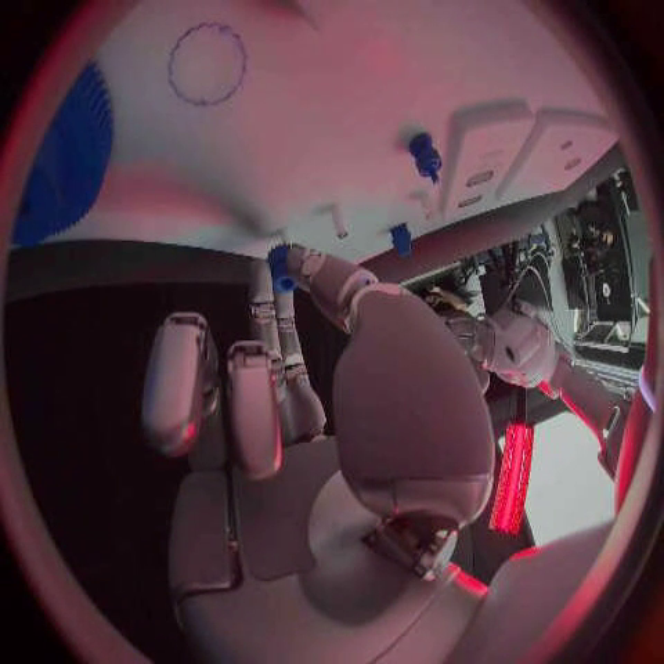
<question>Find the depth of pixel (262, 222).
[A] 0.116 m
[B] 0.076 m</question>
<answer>A</answer>
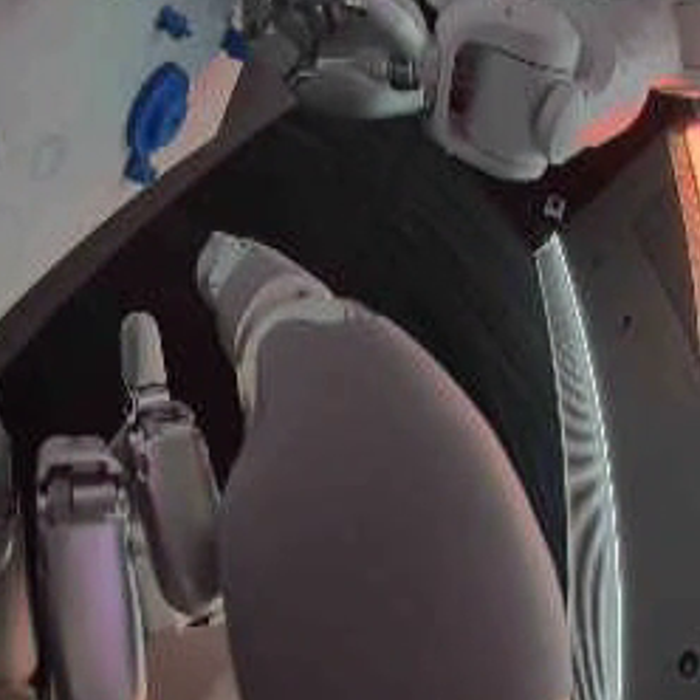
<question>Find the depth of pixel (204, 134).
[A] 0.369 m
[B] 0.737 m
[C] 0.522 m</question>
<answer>A</answer>
